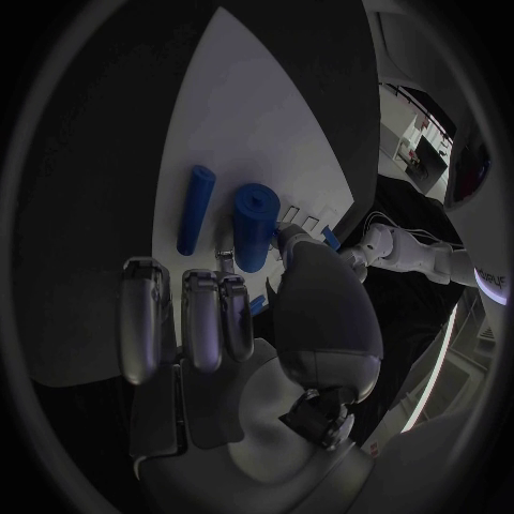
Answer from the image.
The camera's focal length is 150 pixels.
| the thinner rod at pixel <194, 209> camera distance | 7.9 centimeters |
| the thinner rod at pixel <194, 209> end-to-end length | 5.2 centimeters |
